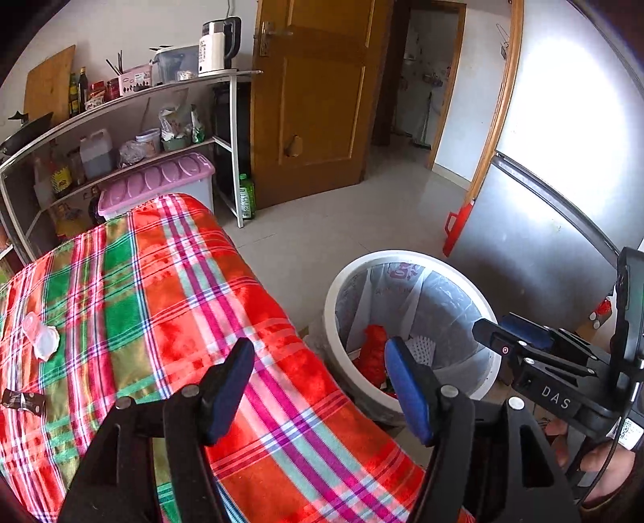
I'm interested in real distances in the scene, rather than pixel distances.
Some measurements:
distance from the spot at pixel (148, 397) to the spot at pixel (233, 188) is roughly 112.3cm
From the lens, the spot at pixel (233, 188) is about 109.3cm away.
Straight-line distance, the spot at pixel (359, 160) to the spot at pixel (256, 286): 147.4cm.
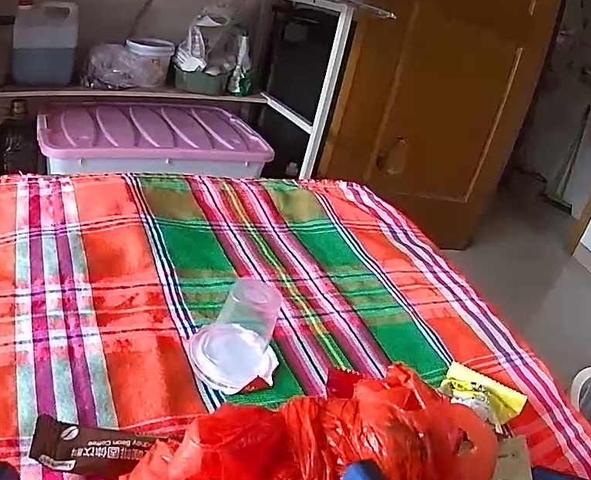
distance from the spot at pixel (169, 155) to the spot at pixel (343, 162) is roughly 53.2cm
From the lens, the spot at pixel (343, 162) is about 133.0cm away.
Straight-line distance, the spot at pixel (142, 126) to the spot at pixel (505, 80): 116.1cm.
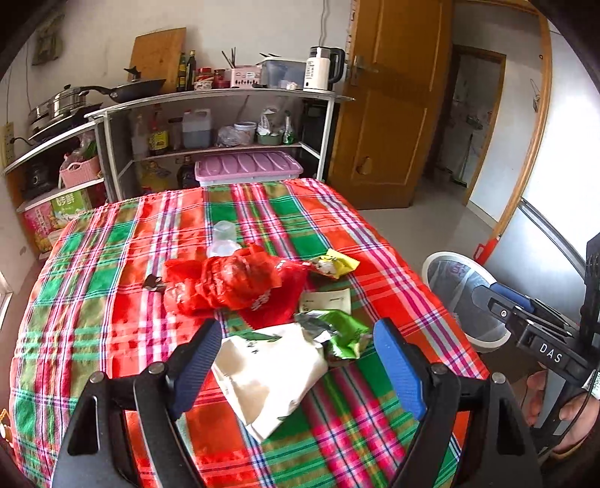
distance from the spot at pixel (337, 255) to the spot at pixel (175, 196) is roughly 31.4cm
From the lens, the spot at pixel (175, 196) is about 38.1cm away.
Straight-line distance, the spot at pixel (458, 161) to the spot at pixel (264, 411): 389.3cm.
